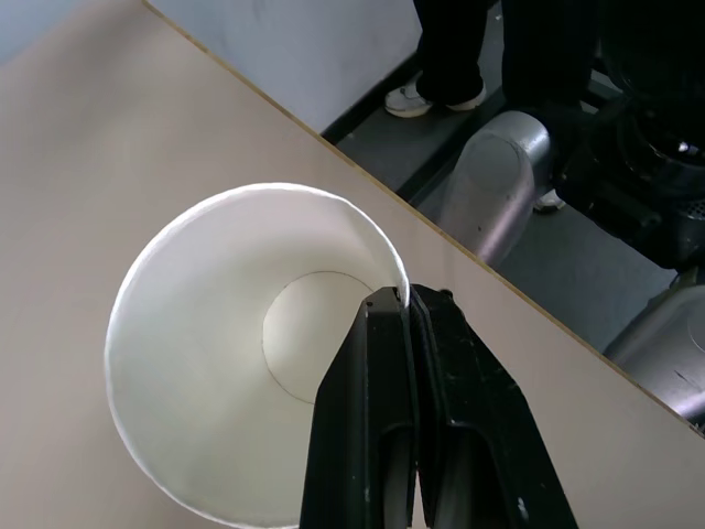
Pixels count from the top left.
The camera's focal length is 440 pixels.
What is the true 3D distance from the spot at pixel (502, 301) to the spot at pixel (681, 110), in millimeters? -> Somewhere around 160 millimeters.
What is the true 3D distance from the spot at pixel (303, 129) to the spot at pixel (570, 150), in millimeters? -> Somewhere around 234 millimeters.
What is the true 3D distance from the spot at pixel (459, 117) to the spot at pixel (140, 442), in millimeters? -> Somewhere around 1224 millimeters.
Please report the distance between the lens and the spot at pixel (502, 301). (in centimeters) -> Approximately 26.4 centimeters.
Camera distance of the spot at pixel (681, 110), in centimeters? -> About 26.2 centimeters from the camera.
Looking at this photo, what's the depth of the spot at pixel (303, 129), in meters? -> About 0.343 meters from the camera.
